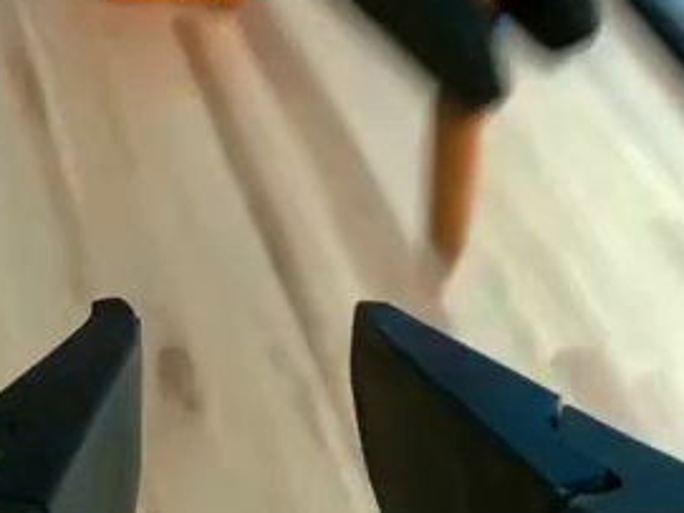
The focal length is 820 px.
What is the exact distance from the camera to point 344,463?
0.361 metres

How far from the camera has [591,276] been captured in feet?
1.627

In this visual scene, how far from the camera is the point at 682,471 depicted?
0.233 feet

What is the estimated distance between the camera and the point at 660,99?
2.091 ft

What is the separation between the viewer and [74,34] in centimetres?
43.0

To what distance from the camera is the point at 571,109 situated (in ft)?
1.921

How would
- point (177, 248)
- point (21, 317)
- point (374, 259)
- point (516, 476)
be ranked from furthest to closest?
point (374, 259)
point (177, 248)
point (21, 317)
point (516, 476)

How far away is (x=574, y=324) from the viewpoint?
0.467m

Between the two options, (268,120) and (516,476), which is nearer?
(516,476)

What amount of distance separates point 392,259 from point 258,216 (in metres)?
0.074

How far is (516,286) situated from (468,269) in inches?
1.13

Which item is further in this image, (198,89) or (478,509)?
(198,89)

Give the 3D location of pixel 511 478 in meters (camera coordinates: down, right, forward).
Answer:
(0.018, 0.013, 0.071)

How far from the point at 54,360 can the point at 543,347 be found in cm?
39.3

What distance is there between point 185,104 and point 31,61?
86 millimetres

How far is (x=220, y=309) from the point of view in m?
0.375

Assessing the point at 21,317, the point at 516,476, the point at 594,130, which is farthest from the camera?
the point at 594,130

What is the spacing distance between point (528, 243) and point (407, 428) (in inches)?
16.19

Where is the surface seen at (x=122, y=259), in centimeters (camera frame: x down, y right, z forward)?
(0.1, -10.1, 36.5)

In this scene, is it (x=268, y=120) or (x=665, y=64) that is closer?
(x=268, y=120)

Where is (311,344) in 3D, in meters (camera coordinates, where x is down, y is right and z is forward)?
(0.040, -0.016, 0.387)

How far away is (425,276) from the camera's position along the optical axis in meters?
0.441

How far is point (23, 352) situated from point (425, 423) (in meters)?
0.273
